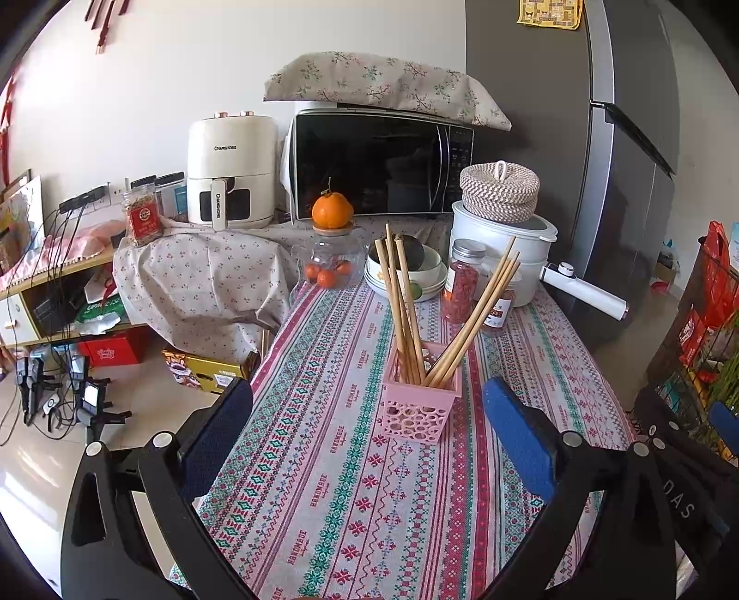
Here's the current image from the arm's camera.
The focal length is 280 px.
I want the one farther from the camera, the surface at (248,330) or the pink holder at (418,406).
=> The surface at (248,330)
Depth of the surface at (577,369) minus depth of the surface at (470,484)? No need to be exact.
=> 15 cm
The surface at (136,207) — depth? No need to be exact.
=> 50 cm
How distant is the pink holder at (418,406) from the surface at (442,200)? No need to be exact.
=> 57 cm
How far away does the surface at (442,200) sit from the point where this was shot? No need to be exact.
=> 69 cm
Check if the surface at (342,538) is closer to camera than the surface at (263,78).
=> Yes
